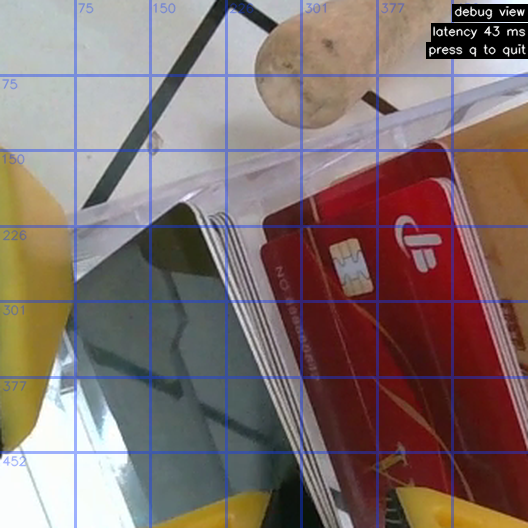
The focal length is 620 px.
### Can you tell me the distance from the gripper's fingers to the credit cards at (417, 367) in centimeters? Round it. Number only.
3

